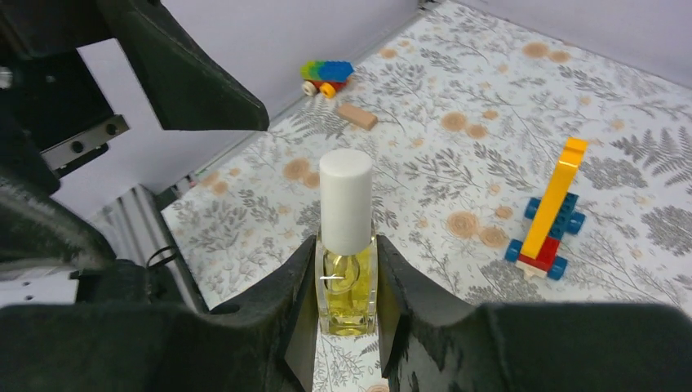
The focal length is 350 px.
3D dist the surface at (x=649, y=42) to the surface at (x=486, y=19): 26.5 cm
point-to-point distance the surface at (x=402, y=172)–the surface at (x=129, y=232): 47.8 cm
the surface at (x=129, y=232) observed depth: 60.7 cm
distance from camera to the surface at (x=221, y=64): 62.1 cm
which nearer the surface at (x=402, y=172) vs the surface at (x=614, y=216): The surface at (x=614, y=216)
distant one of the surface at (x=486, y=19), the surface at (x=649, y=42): The surface at (x=486, y=19)
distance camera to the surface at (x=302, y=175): 57.9 cm
